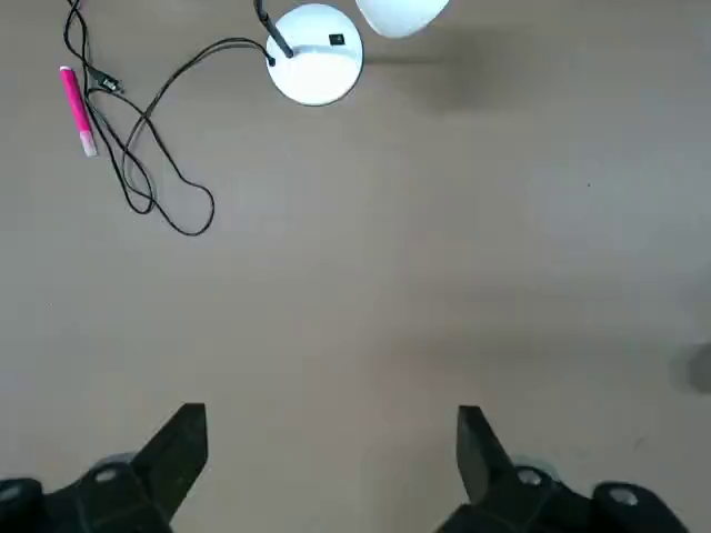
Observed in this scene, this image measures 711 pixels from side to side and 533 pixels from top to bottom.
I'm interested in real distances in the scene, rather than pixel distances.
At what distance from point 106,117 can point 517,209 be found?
0.625m

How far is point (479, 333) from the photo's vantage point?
2.110ft

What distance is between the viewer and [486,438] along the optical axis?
0.116 m

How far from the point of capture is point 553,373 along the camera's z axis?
0.643 m

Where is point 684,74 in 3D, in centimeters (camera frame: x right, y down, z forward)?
(45.8, -27.7, 59.8)

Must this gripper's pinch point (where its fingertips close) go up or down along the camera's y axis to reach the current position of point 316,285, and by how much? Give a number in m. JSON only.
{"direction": "up", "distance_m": 0.031}

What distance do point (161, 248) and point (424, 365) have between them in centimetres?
43.8

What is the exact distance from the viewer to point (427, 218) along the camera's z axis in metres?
0.632

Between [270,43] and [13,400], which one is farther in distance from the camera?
[13,400]

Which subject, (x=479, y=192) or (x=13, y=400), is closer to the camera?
(x=479, y=192)

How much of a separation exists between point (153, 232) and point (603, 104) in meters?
0.684

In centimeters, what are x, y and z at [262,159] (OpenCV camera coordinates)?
(-14.0, -16.7, 63.6)

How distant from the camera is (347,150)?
62.9 cm

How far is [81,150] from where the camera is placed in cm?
64.6

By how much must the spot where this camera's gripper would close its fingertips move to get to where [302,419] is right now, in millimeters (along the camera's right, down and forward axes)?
(-77, 177, 511)

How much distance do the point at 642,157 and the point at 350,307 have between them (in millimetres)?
473

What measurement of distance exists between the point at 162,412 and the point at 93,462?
5.77 inches

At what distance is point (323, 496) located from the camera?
677 mm

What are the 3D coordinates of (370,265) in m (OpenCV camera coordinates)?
(0.019, -0.010, 0.642)

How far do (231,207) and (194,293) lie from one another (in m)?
0.144

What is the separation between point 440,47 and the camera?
2.002ft

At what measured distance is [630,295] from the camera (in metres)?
0.628

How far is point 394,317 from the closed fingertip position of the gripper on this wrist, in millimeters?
495

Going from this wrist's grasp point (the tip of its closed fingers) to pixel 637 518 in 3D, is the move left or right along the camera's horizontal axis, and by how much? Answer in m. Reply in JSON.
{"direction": "right", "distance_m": 0.062}
